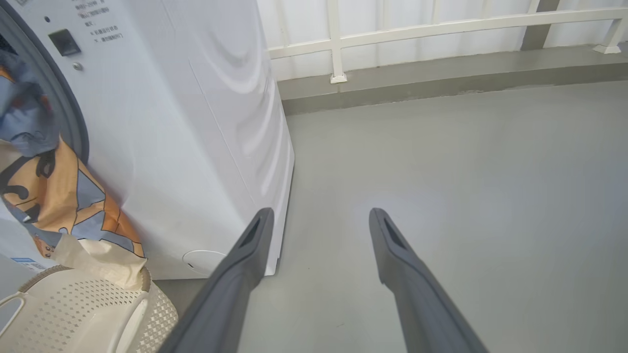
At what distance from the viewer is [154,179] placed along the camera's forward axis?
0.295 meters

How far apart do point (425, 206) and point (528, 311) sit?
244 millimetres

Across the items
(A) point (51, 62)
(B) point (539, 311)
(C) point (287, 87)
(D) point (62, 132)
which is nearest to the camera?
(A) point (51, 62)

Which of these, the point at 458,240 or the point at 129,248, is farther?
the point at 458,240

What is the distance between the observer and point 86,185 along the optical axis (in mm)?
306

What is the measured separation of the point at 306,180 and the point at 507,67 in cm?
86.0

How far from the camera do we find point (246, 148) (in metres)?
0.378

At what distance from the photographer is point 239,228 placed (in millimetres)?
361

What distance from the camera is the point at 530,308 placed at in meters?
0.354

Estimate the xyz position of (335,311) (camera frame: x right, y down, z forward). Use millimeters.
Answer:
(35, 231, 409)

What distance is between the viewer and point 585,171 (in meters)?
0.522

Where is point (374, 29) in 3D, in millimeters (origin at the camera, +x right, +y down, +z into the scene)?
(218, -540, 869)

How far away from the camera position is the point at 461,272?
41.6 cm

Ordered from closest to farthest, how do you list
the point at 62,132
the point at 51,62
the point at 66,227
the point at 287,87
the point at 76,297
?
1. the point at 51,62
2. the point at 62,132
3. the point at 66,227
4. the point at 76,297
5. the point at 287,87

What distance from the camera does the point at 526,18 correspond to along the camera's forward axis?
0.798m

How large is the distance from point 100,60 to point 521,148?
32.99 inches

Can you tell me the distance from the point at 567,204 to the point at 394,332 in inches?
17.63

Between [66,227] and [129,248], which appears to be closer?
[66,227]

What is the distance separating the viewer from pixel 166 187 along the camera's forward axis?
1.000ft

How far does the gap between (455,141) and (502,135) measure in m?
0.131

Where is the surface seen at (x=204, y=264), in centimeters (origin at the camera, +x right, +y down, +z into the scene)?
(-20.6, 16.6, 44.4)

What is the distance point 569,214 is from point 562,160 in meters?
0.185
